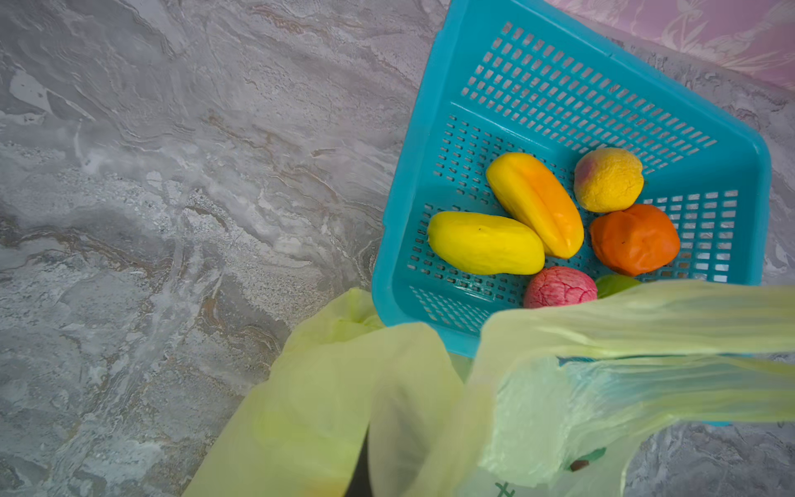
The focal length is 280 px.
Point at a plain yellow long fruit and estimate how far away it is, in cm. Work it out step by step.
Pixel: (487, 244)
Edges: (428, 240), (543, 248)
Span in pixels = √((543 − 428)² + (248 − 240)²) = 115 px
Real span ≈ 11.5 cm
Distance from the camera = focal length × real span ÷ span in pixels = 280 × 11.5 ÷ 115 = 28.0 cm
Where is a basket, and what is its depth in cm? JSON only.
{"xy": [528, 85], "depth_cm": 27.5}
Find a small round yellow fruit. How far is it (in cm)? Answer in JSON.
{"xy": [608, 173], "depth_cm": 29.2}
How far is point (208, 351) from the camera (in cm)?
24.8
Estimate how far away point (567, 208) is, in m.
0.282
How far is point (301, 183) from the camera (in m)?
0.274
